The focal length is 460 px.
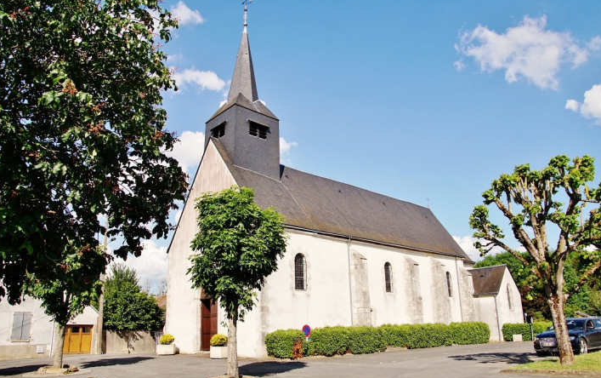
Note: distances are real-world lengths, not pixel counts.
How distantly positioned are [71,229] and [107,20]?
339 centimetres

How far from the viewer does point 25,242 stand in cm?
583

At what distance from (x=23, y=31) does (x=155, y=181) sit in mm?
3057

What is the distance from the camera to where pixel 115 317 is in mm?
29532

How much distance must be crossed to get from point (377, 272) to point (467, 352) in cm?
721

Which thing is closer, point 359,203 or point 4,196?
point 4,196

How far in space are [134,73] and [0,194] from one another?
278 cm

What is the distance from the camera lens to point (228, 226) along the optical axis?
12956 millimetres

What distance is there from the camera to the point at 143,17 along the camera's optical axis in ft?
26.2

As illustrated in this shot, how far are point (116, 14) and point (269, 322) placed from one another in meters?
15.5

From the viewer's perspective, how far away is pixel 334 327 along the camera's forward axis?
20.9m

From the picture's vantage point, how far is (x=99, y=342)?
27174 millimetres

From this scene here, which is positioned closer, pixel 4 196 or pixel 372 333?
pixel 4 196

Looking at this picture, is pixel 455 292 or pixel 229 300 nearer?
pixel 229 300

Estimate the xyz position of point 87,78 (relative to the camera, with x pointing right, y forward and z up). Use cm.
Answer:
(-351, 750, 181)

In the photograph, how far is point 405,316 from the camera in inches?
1106

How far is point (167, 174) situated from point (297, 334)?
1299 centimetres

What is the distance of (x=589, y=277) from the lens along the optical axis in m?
13.1

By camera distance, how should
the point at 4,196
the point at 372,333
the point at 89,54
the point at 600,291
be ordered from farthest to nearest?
the point at 600,291 > the point at 372,333 > the point at 89,54 > the point at 4,196

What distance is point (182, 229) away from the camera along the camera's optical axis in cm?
2545

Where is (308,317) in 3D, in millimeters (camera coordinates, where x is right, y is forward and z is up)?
(369, 21973, -6167)

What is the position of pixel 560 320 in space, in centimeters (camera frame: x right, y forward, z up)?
(723, 1263, -365)

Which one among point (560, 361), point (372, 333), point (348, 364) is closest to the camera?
point (560, 361)
